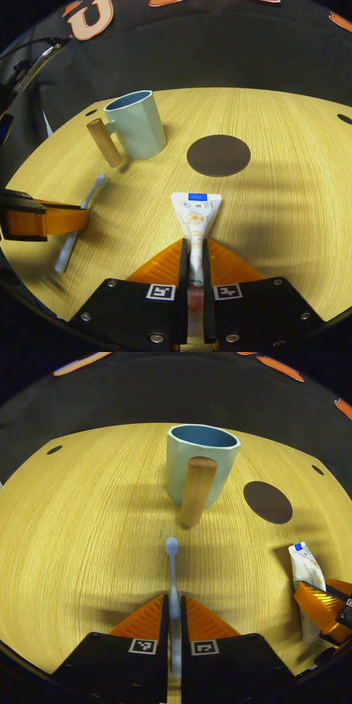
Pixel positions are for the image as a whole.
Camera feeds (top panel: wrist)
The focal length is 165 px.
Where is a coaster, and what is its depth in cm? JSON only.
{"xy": [218, 155], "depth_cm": 22.3}
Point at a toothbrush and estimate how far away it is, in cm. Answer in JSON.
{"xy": [66, 253], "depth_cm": 13.5}
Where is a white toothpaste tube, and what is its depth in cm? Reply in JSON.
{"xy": [196, 216], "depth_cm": 14.5}
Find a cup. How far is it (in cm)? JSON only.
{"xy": [134, 125], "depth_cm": 19.7}
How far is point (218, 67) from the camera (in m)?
0.367
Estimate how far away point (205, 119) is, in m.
0.300
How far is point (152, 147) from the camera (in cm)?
23.5
